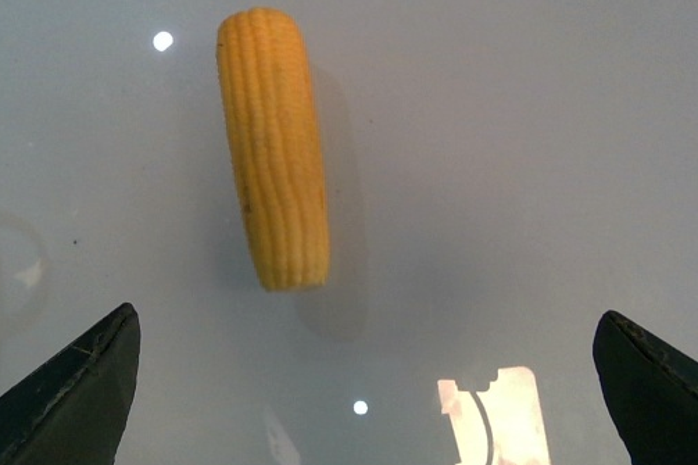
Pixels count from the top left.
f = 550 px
Q: Does a 100 mm opening suffice to grasp the corn at x=260, y=50 across its width?
A: Yes.
Q: Please report the distance between the lens and the corn at x=260, y=50.
A: It's roughly 284 mm from the lens.
Q: Can u tell how long the corn at x=260, y=50 is
A: Roughly 147 mm at its longest.
